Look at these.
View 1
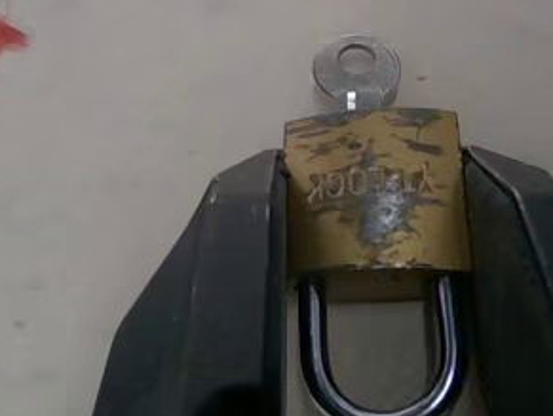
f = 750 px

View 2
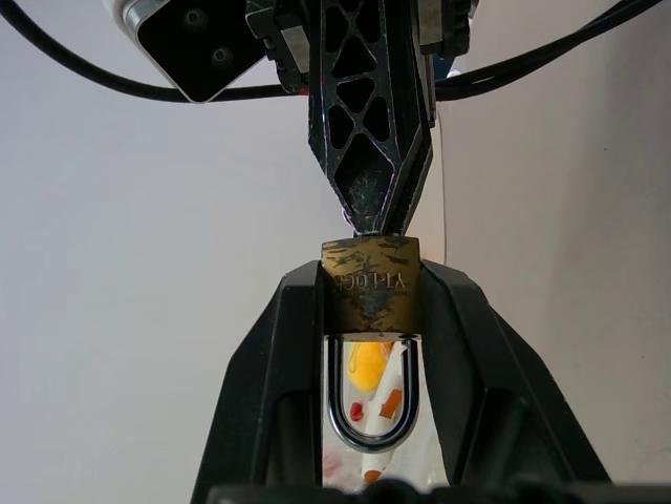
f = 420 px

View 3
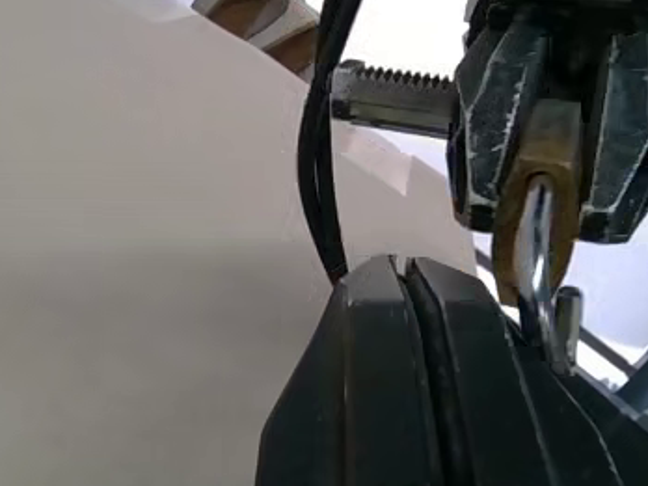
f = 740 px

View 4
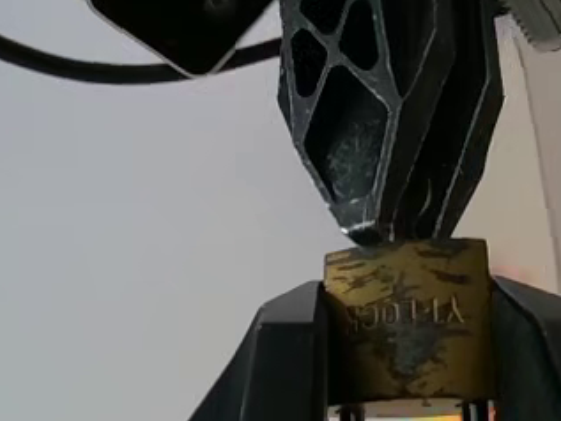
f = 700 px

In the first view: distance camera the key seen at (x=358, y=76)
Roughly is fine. 0.10 metres
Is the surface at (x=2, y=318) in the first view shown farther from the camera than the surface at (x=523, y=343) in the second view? yes
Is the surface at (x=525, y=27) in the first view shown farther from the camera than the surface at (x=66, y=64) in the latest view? no
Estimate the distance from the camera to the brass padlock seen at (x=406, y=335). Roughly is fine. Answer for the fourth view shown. 0.09 metres
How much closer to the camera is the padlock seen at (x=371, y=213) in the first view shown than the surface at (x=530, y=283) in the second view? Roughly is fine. 0.18 metres
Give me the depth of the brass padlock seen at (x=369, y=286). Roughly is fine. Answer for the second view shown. 0.09 metres
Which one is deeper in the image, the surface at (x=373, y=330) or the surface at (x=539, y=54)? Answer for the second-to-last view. the surface at (x=539, y=54)
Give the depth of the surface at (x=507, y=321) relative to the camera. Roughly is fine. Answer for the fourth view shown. 0.09 metres
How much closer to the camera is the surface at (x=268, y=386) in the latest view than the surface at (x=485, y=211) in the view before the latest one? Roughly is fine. 0.04 metres
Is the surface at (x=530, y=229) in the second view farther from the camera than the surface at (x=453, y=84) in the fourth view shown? yes
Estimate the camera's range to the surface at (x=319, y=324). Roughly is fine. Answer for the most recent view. 0.08 metres
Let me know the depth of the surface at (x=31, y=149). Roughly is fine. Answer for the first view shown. 0.11 metres
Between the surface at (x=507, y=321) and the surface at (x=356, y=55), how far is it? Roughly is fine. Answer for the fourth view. 0.04 metres
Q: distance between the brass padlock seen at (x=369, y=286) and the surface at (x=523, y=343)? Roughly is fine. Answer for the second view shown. 0.03 metres
